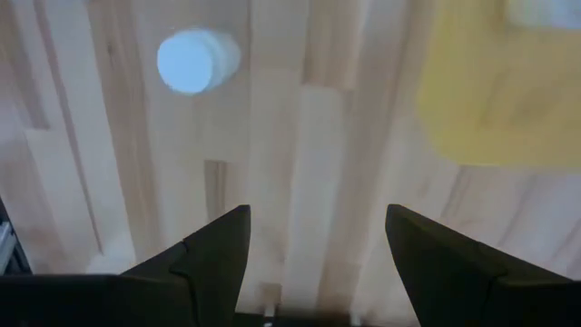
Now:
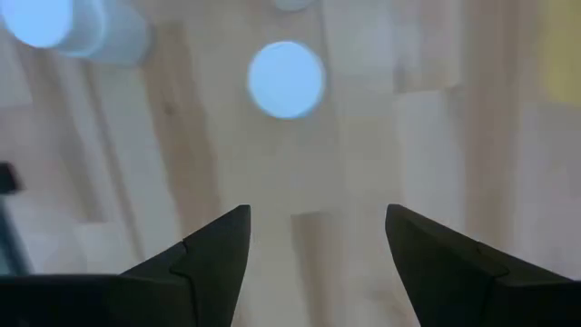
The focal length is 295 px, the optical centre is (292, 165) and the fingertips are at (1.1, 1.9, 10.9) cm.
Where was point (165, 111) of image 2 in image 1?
[107, 50]
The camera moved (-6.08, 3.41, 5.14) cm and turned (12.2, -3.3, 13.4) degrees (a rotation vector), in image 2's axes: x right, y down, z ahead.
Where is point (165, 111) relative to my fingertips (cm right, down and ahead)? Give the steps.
In image 1: (107, 50)
Lens distortion: small
Without the rotation = (107, 50) rotated by (-12.2, 3.3, -13.4) degrees = (124, 160)
Parallax in y = 160 - 111 = 49 px
Pixels from centre = 160 - 165 = -5 px
Depth = (focal length * move down - pixels from centre * move ahead) / parallax = (295 * 3.41 - (-5) * 5.14) / 49 = (1005.95 - (-25.7)) / 49 = 1031.65 / 49 = 21.1 cm
Right of the camera = (x - centre x) * depth / focal length = (165 - 292) * 21.1 / 295 = -9.1 cm
Down from the camera = (y - centre y) * depth / focal length = (111 - 165) * 21.1 / 295 = -3.9 cm
From the fingertips = (right, down, depth) - fingertips = (-9.1, -3.9, 21.1) - (1.1, 1.9, 10.9) = (-10.2, -5.8, 10.2) cm
Is that point where the fingertips would close? no
